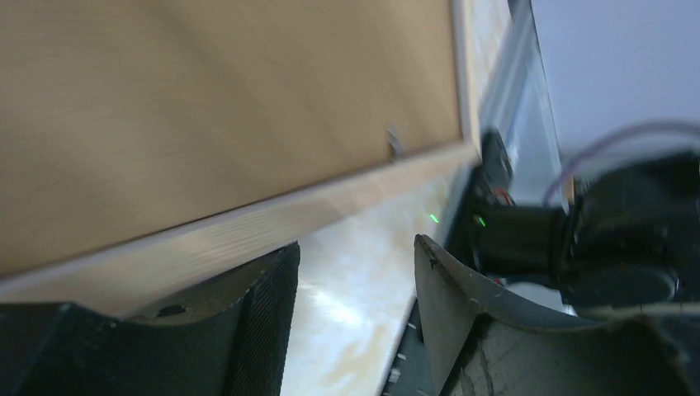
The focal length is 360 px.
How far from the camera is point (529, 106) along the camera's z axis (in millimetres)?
426

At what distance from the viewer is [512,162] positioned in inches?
14.70

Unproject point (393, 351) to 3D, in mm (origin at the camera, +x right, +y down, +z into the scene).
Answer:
(23, 94, 219)

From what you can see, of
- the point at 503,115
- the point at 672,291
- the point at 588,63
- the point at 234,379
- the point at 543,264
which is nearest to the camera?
the point at 234,379

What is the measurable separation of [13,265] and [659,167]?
0.297 meters

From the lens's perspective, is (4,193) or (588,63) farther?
(588,63)

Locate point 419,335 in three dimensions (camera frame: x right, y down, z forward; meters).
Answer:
(0.043, 0.093, 0.242)

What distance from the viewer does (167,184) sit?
0.355 ft

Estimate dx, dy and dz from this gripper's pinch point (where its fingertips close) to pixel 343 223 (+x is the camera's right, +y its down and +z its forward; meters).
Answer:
(-0.006, -0.006, 0.029)

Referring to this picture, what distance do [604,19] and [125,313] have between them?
0.533 metres

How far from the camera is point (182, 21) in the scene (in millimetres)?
110

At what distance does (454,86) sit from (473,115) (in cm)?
3.1

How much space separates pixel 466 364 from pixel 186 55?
11.9 centimetres

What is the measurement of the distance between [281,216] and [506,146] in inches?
11.57

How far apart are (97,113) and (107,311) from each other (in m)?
0.053

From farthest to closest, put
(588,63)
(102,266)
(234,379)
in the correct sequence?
(588,63) → (102,266) → (234,379)

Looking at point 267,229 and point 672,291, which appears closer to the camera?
point 267,229

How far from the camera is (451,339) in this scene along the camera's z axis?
0.312 feet

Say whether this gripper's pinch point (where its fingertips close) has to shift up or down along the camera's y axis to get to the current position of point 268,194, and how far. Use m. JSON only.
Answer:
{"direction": "up", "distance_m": 0.021}

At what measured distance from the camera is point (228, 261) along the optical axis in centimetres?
12.3

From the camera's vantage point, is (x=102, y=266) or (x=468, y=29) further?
(x=468, y=29)

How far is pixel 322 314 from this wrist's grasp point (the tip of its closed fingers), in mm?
44

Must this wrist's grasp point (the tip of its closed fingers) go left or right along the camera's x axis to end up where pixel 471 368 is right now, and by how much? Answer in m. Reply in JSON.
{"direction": "right", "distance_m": 0.026}

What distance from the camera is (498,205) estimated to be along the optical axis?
28.3 cm

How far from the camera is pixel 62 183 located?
0.088 metres

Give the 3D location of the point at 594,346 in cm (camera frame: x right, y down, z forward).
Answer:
(3.0, 1.9, 4.4)

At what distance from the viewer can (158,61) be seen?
0.344ft
